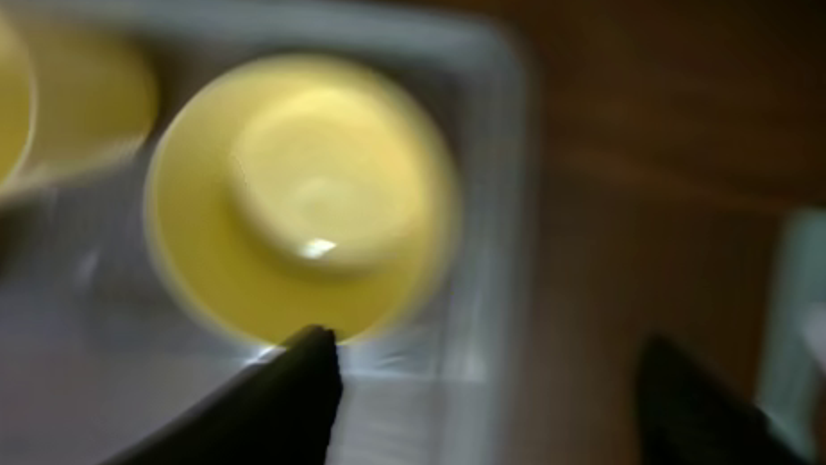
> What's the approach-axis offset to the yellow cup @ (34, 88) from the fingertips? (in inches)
4.1 inches
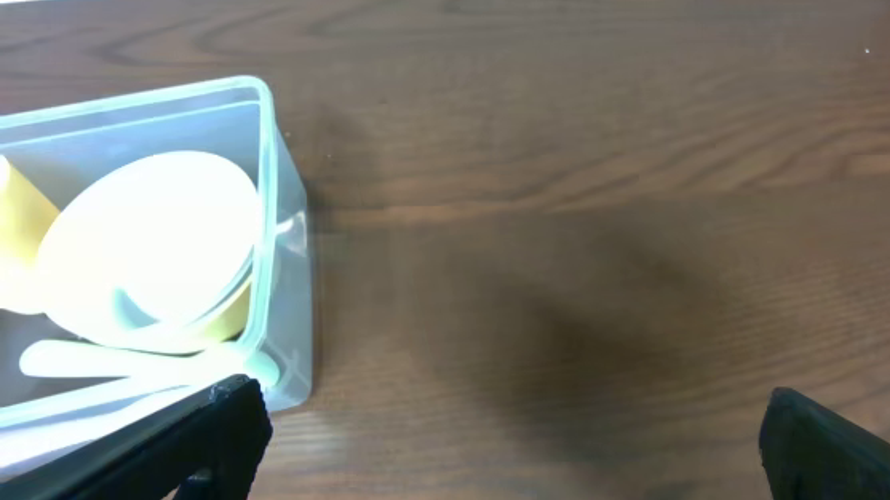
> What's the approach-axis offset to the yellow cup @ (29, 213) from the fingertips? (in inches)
7.8 inches
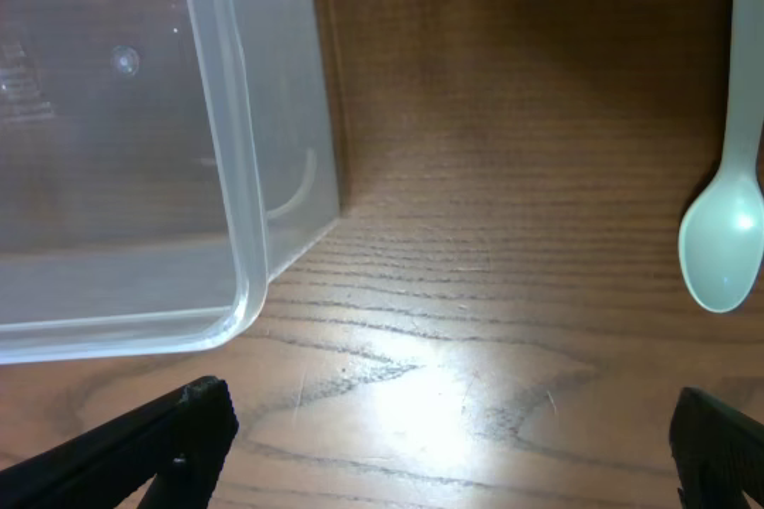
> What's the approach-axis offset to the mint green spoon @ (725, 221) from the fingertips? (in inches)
3.9 inches
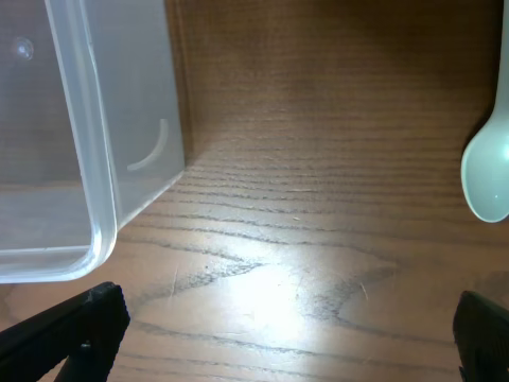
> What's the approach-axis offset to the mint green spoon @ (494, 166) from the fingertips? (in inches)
3.8 inches
